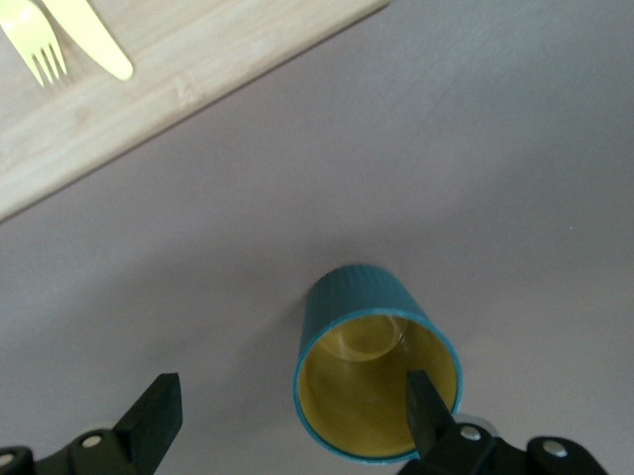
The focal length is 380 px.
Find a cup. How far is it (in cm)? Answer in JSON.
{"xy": [369, 333], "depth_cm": 26.7}
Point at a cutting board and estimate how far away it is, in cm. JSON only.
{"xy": [192, 49], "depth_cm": 22.7}
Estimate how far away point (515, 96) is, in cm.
24.9
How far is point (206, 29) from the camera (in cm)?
22.5
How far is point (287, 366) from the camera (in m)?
0.279
